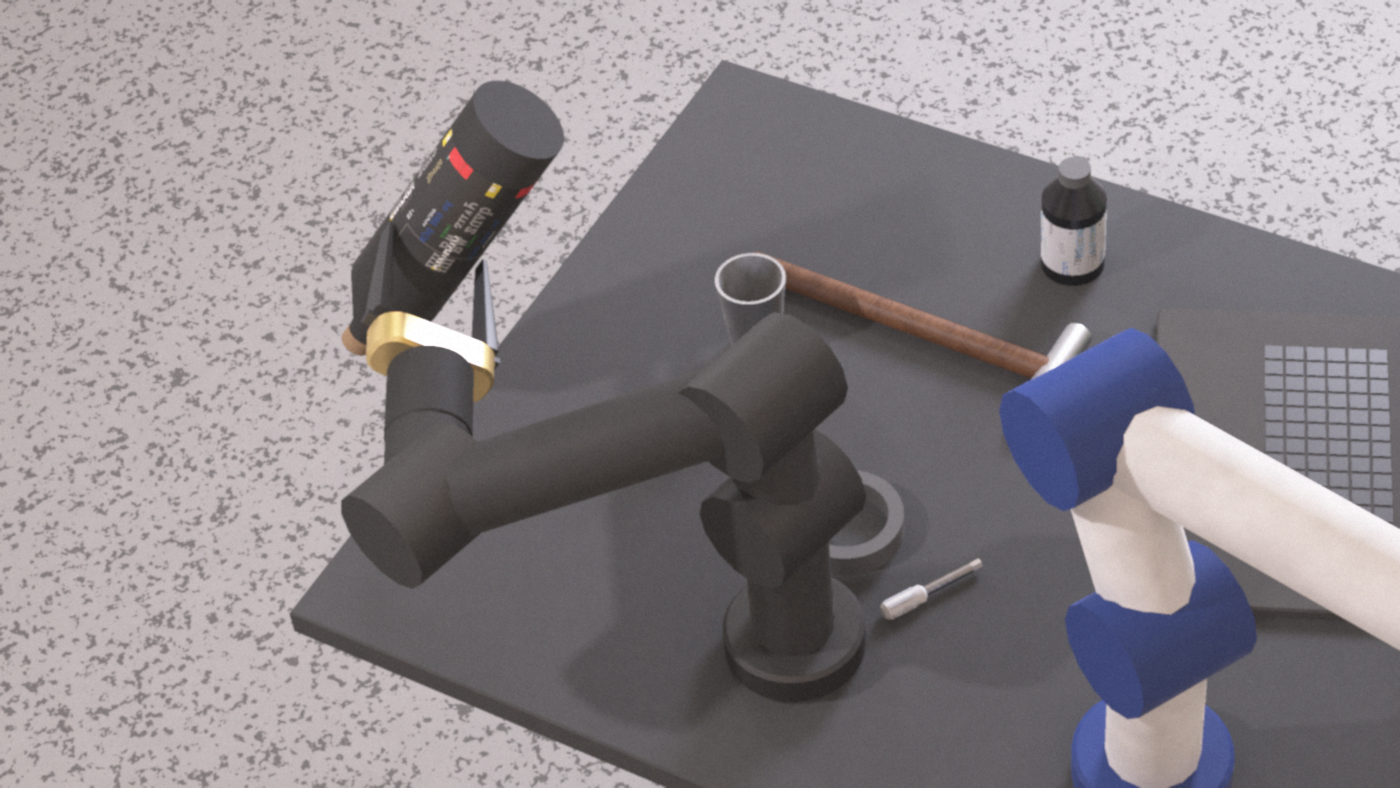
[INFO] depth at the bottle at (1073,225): 2.8 meters
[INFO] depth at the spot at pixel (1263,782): 2.5 meters
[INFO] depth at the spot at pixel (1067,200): 2.8 meters
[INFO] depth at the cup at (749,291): 2.8 meters
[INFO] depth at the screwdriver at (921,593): 2.6 meters
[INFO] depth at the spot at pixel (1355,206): 3.9 meters
